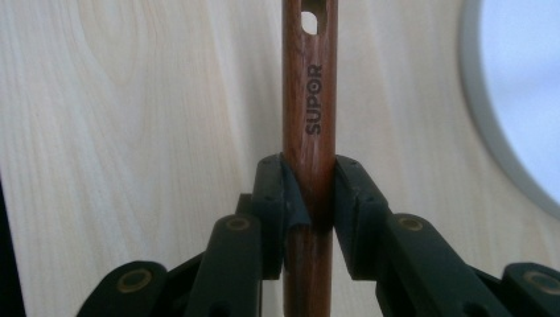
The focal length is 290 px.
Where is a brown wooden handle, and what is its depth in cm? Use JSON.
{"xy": [309, 49], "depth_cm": 8.2}
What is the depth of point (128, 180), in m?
0.140
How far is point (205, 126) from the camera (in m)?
0.142
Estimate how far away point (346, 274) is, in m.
0.142
